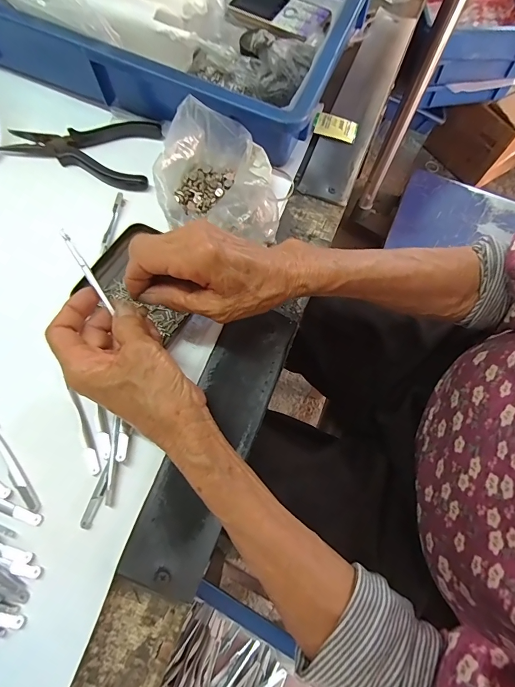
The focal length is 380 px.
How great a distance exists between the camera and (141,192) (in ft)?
1.221

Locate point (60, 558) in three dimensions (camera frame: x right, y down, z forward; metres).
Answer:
(-0.130, 0.142, 0.250)

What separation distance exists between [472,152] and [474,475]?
4.562 ft

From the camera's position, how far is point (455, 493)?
0.277m

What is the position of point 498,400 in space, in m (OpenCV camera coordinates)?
(0.172, 0.041, 0.269)

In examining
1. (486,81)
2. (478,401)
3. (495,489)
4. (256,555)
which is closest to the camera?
(256,555)

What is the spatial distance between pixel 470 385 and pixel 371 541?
160 mm

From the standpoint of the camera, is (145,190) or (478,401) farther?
(145,190)

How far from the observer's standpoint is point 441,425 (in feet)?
1.039

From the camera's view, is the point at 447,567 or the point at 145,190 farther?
the point at 145,190

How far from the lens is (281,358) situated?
0.989 ft

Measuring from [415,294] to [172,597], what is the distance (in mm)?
280

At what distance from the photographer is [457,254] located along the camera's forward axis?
1.008ft

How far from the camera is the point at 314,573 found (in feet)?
0.707

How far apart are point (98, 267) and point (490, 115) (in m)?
1.350

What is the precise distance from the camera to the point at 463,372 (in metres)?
0.312

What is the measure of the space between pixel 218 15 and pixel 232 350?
352mm

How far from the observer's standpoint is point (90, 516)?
0.257 metres

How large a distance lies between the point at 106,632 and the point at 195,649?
0.581ft

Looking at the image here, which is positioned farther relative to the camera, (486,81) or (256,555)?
(486,81)

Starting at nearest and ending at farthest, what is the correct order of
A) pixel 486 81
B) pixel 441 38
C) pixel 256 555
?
pixel 256 555 → pixel 441 38 → pixel 486 81

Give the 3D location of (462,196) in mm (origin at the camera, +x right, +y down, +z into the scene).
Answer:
(619, -446, 1144)

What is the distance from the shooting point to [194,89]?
0.333 meters
